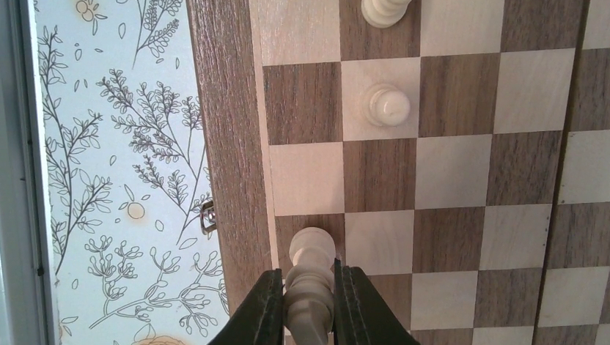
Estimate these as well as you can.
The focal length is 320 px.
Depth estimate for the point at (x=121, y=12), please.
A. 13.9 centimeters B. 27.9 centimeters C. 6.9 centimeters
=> A
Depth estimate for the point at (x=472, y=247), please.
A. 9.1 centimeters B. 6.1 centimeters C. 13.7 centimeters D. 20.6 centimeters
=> C
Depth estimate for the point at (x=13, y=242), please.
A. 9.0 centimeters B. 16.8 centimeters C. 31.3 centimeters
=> B
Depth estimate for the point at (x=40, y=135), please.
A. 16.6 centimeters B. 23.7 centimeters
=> A
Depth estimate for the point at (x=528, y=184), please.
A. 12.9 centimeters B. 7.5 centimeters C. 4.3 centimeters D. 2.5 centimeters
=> A
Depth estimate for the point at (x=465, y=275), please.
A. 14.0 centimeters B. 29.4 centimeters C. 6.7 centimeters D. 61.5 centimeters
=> A
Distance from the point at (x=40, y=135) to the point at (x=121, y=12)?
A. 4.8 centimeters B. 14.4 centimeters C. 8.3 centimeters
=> C
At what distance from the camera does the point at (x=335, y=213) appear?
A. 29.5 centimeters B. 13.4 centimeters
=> B
